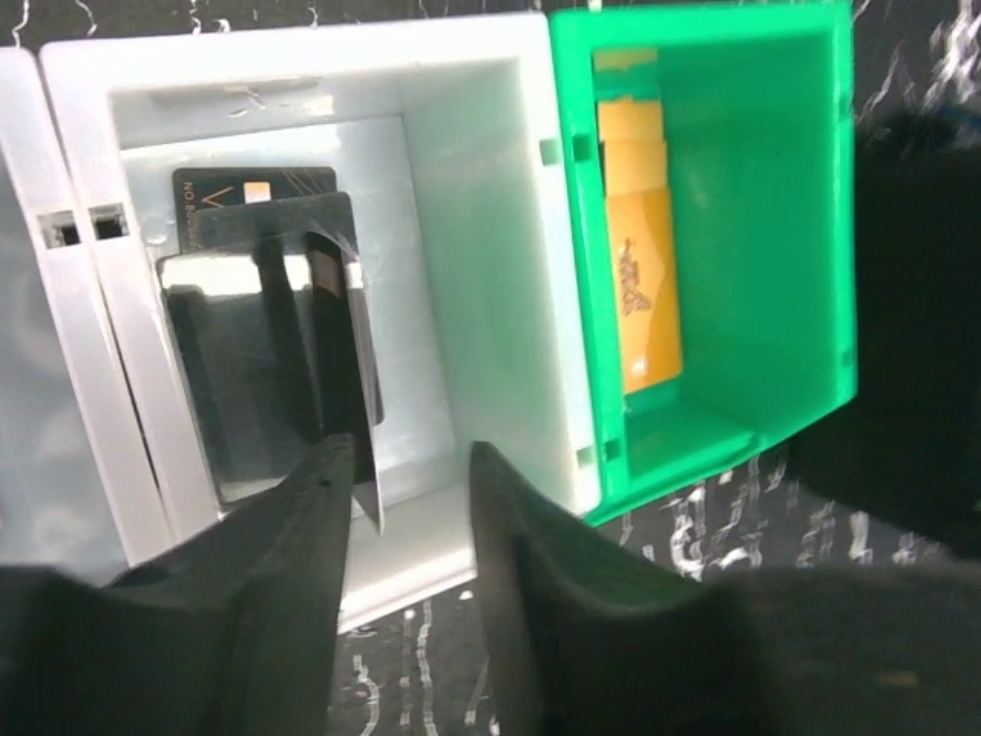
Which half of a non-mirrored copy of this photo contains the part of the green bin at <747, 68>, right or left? right
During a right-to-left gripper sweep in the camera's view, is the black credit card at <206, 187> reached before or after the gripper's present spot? after
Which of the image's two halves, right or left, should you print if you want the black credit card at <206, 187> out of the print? right
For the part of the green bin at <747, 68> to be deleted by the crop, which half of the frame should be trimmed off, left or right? right
